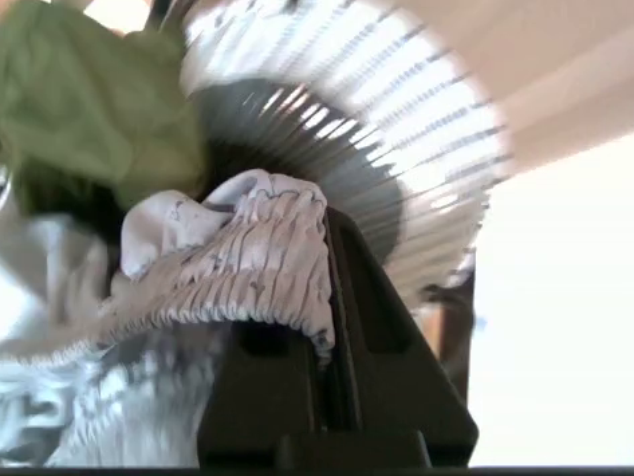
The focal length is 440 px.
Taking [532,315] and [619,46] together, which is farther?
[532,315]

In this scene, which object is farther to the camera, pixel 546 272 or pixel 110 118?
pixel 546 272

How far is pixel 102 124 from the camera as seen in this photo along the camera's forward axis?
247 mm

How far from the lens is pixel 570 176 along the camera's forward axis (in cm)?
88.1

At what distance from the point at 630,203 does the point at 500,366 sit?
37.2 centimetres

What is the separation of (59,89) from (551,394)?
34.29 inches

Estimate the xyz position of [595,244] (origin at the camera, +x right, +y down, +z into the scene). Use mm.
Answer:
(490, 12, 812)

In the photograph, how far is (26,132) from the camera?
23.9 cm

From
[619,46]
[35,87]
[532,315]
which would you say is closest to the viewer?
[35,87]

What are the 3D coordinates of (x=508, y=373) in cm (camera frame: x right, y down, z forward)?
(36.7, 26.2, 87.4)

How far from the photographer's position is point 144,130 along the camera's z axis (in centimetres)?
27.2

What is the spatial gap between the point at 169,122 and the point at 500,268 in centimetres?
84.2

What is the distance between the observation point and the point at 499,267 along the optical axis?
0.96m

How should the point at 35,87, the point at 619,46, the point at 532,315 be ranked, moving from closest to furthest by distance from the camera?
1. the point at 35,87
2. the point at 619,46
3. the point at 532,315

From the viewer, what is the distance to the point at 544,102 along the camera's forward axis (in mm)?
765

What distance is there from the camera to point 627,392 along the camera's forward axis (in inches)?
28.02

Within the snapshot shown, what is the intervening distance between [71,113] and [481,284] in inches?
35.88

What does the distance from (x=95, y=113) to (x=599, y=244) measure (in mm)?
846

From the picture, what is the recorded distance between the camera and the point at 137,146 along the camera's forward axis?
27.0 cm

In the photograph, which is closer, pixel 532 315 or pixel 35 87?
pixel 35 87

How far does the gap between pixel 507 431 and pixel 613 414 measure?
182 millimetres

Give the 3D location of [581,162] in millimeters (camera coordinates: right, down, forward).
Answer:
(499, -143, 871)

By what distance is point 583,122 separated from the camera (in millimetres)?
779
